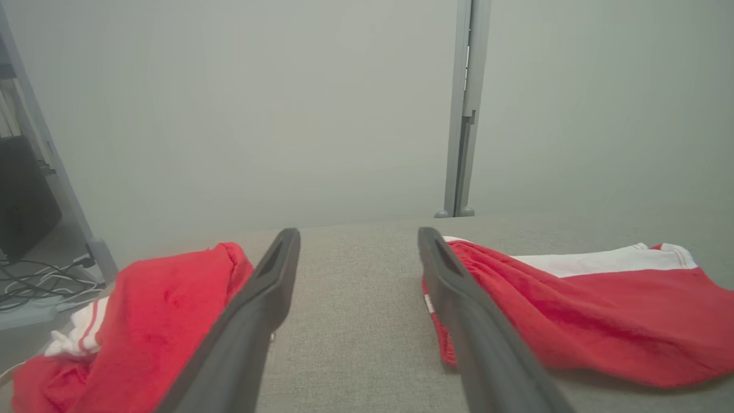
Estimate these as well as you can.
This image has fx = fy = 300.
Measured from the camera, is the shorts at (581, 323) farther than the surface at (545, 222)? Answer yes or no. no
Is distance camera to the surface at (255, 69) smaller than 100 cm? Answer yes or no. yes
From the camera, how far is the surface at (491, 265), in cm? 26.7 cm
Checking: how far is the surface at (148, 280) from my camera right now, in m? 0.254 m
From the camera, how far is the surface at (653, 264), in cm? 31.2 cm
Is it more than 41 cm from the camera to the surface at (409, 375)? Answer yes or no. no
